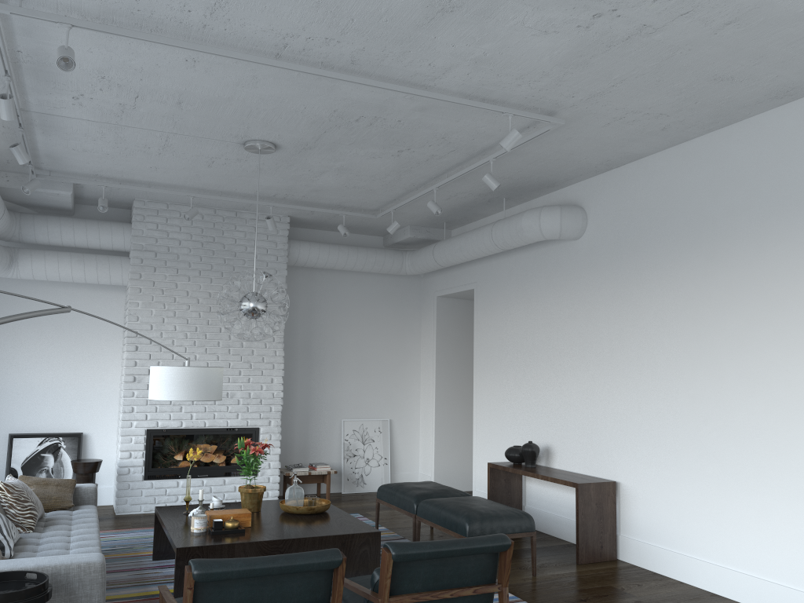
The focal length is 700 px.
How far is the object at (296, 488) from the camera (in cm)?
527.0
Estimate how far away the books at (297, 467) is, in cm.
795.9
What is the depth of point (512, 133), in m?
4.48
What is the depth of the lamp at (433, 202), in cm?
637.2
